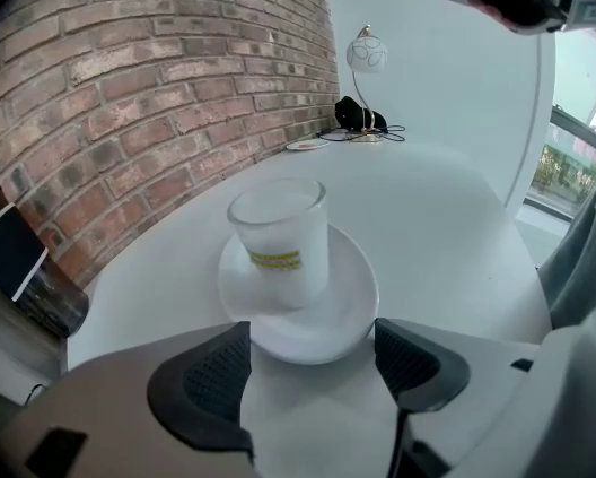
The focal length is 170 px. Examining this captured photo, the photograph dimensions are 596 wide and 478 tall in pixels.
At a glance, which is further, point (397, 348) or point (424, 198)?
point (424, 198)

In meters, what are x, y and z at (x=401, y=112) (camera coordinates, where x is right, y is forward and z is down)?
(0.519, 0.668, -0.665)

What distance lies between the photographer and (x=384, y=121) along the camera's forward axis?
587 mm

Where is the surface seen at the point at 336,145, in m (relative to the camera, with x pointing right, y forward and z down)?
(0.129, 0.534, -0.325)

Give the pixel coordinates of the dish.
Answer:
[334, 314]

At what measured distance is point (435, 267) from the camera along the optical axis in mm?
132

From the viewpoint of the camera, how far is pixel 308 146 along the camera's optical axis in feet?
1.766

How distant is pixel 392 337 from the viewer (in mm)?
66

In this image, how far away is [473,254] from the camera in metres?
0.128

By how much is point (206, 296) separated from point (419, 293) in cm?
19.9

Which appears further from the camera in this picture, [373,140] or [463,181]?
[373,140]

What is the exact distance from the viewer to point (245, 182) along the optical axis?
15.04 inches

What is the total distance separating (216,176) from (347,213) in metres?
0.354

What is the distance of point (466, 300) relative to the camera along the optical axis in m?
0.100

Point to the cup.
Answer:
(281, 237)

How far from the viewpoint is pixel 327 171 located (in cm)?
35.0

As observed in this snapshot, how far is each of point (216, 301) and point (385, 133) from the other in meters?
0.838

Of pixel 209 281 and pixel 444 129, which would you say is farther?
pixel 444 129

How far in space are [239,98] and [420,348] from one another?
57.3 centimetres
